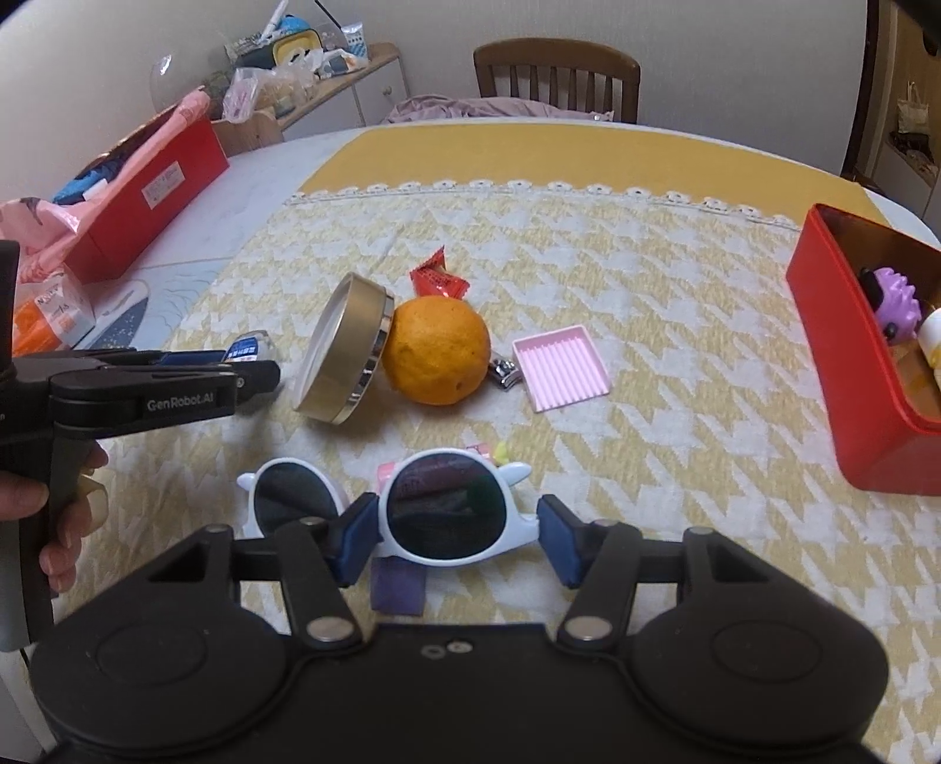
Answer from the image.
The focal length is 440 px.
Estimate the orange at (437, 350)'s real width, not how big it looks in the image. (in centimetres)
4.9 centimetres
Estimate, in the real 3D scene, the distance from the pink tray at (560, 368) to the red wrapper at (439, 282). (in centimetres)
9.1 centimetres
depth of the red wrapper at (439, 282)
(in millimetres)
261 millimetres
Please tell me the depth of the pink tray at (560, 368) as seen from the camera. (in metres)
0.232 metres
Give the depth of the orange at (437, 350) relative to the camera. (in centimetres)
19.6 centimetres
